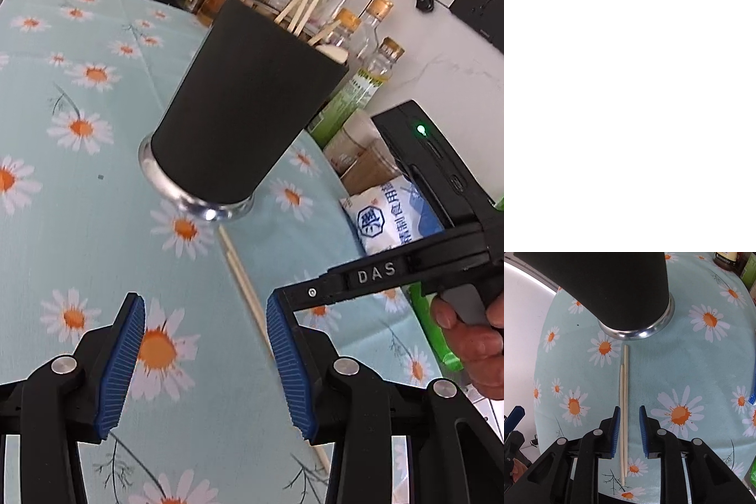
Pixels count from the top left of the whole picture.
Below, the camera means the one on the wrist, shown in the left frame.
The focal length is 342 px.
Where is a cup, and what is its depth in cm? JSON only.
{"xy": [241, 118], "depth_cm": 23.1}
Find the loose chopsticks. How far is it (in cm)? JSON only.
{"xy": [247, 284], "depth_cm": 26.4}
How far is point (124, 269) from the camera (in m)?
0.22
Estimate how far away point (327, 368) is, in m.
0.08
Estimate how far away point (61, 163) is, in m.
0.25
